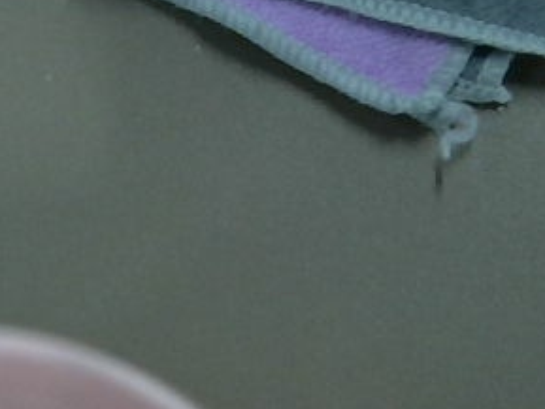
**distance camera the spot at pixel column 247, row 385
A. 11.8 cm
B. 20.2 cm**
B. 20.2 cm

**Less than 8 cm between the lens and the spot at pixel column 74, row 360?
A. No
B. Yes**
A. No

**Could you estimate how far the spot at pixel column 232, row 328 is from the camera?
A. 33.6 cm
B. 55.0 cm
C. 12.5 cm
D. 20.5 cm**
D. 20.5 cm

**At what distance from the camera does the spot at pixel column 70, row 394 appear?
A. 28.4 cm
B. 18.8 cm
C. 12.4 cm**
B. 18.8 cm

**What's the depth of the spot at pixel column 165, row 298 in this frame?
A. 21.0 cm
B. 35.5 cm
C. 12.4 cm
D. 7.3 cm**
A. 21.0 cm

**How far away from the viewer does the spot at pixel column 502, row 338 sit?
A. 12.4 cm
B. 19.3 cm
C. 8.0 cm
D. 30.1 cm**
B. 19.3 cm

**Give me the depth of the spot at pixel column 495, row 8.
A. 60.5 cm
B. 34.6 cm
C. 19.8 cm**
C. 19.8 cm

